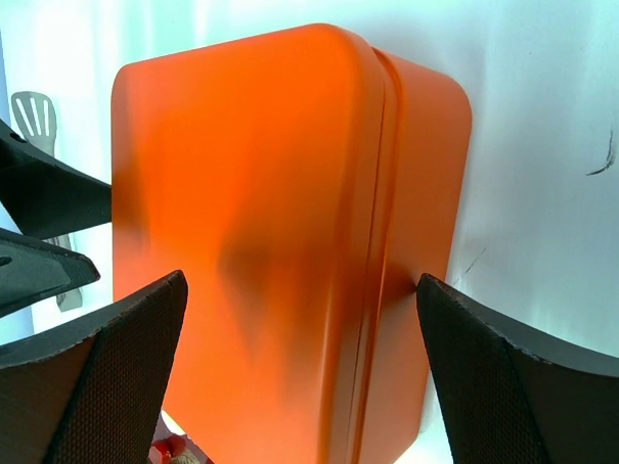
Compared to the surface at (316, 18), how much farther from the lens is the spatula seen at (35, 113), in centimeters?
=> It's 28.9 centimetres farther away.
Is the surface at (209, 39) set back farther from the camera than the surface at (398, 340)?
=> yes
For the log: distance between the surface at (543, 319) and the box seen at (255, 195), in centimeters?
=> Around 11.5 centimetres, point to point.
